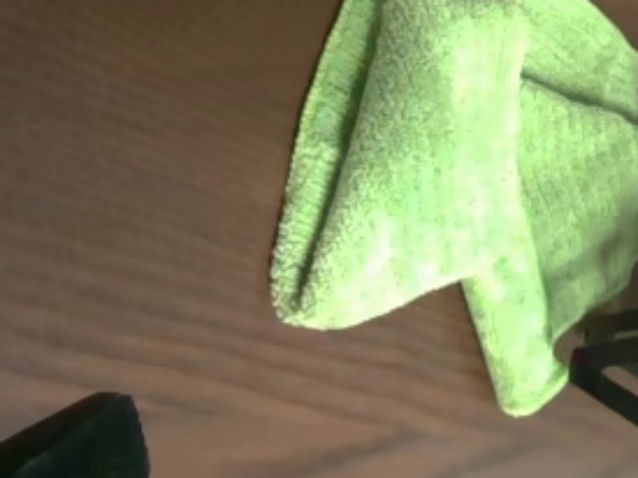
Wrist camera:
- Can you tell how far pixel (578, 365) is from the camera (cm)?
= 30.6
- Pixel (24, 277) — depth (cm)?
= 23.3
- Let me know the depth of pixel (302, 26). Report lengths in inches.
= 10.6
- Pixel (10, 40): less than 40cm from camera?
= Yes
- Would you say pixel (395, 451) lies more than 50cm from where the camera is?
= No
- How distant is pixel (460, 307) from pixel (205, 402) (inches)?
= 4.6
